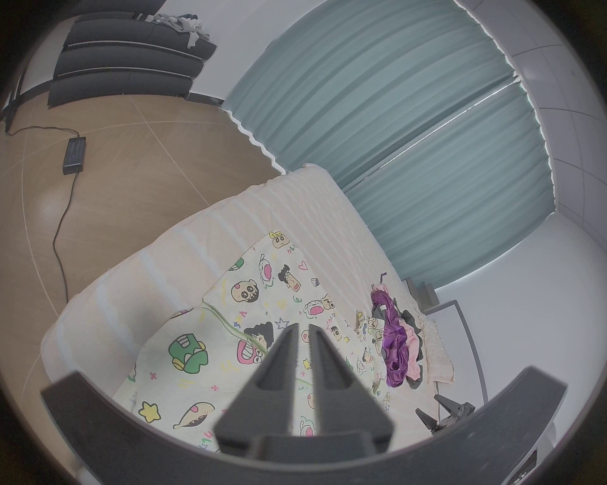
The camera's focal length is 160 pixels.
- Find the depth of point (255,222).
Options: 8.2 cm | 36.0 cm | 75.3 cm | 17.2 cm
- 36.0 cm
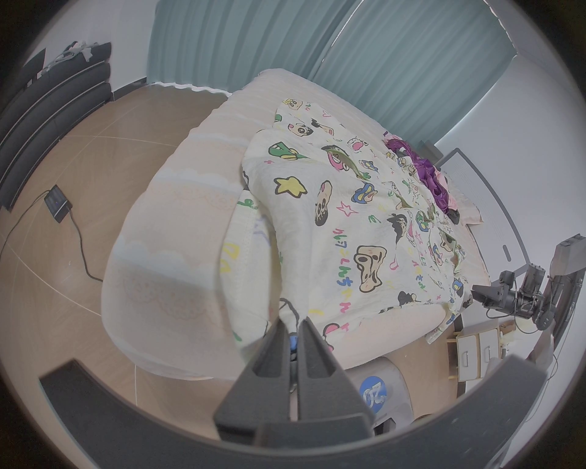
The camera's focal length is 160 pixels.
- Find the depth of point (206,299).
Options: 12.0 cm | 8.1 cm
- 8.1 cm
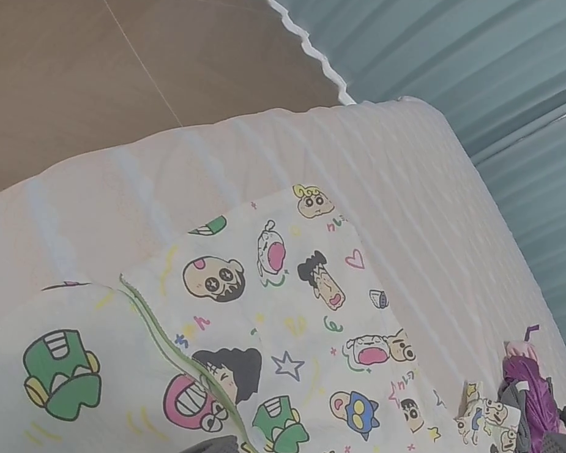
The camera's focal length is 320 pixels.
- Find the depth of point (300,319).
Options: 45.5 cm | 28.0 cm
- 28.0 cm
